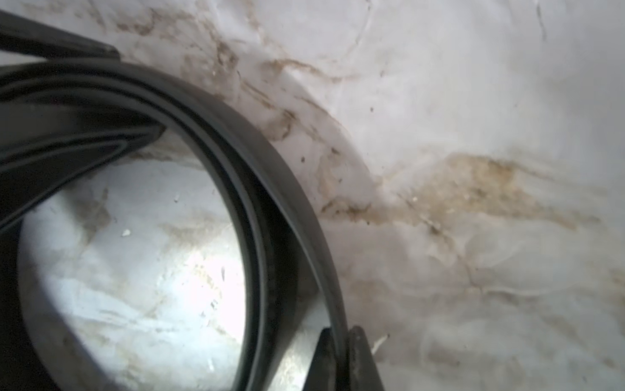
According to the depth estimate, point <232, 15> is 12 centimeters from the camera.
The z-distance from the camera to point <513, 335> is 10 centimeters.
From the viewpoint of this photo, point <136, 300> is 13 centimeters away.
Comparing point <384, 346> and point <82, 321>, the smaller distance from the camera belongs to point <384, 346>.
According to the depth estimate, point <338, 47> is 11 centimeters from the camera.
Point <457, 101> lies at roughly 10 centimeters from the camera.
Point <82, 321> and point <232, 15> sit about 14 centimeters from each other.
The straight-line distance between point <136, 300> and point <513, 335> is 15 centimeters.
